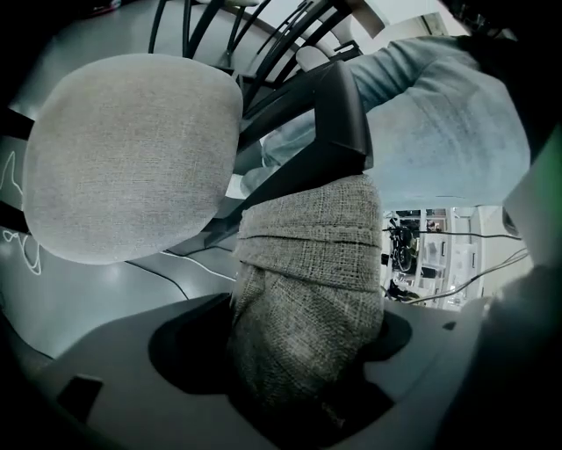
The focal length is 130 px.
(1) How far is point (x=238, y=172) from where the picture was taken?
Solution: Somewhere near 60.0 cm.
